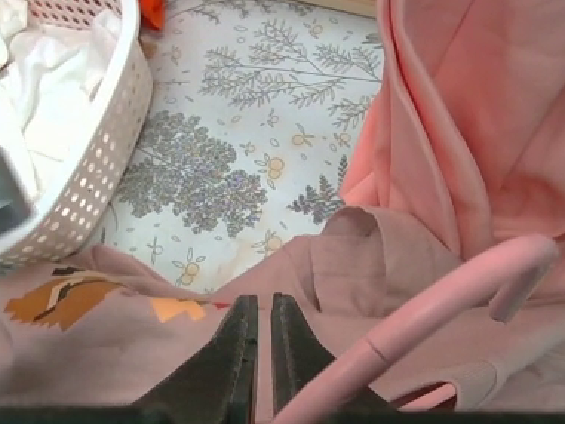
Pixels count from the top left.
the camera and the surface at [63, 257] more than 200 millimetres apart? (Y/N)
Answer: Y.
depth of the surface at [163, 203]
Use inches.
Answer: Approximately 17 inches.
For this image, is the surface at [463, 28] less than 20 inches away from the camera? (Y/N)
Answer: Y.
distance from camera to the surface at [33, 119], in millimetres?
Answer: Approximately 452 millimetres.
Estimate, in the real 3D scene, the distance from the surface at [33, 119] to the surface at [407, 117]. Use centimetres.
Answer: Approximately 32 centimetres.
